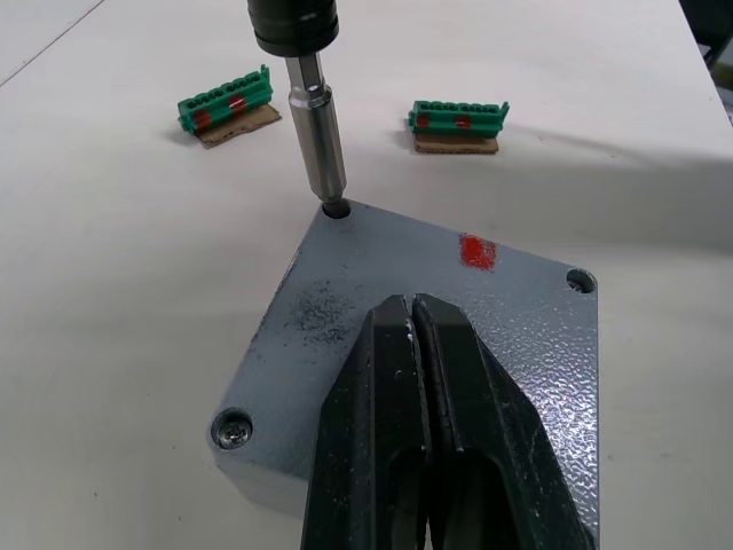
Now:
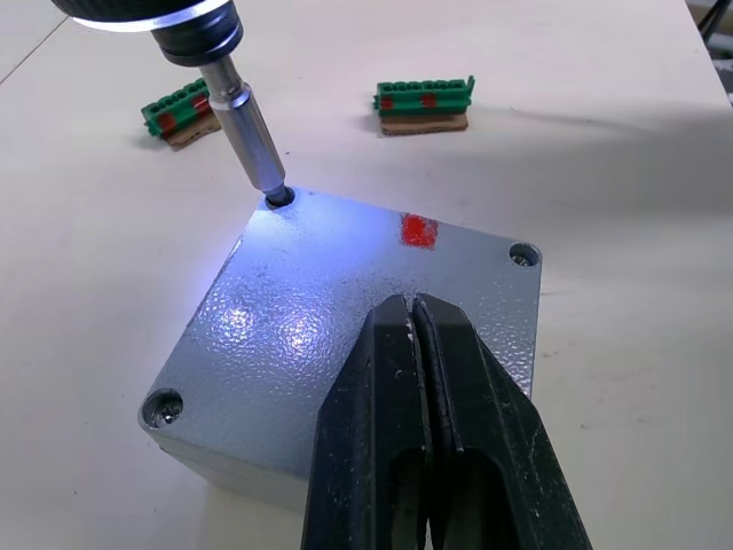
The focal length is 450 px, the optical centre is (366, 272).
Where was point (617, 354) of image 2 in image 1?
[647, 385]
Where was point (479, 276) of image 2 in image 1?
[545, 300]
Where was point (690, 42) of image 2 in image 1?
[704, 91]
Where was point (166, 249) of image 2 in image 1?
[199, 247]
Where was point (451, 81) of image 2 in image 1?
[486, 106]
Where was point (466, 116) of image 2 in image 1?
[497, 140]
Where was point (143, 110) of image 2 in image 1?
[179, 105]
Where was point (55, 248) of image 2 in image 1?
[83, 237]
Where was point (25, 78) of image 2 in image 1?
[54, 62]
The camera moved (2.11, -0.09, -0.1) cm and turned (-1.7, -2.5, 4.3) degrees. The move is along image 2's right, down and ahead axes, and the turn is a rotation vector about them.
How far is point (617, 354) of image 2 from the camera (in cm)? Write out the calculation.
Match in image 1: (647, 385)
Lens distortion: small
With the camera's turn undone = (647, 385) rotated by (1.7, 2.5, -4.3) degrees = (681, 351)
Shift in x = 681 - 617 = 64 px
Pixels from centre = 681 - 366 = 315 px
Depth = (focal length · move right - pixels from centre · move ahead) / shift = (450 · 2.11 - 315 · (-0.1)) / 64 = (949.5 - (-31.5)) / 64 = 981 / 64 = 15.3 cm
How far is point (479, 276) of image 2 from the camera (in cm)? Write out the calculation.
Match in image 1: (545, 300)
Lens distortion: small
With the camera's turn undone = (545, 300) rotated by (1.7, 2.5, -4.3) degrees = (569, 273)
Shift in x = 569 - 479 = 90 px
Pixels from centre = 569 - 366 = 203 px
Depth = (focal length · move right - pixels from centre · move ahead) / shift = (450 · 2.11 - 203 · (-0.1)) / 90 = (949.5 - (-20.3)) / 90 = 969.8 / 90 = 10.8 cm
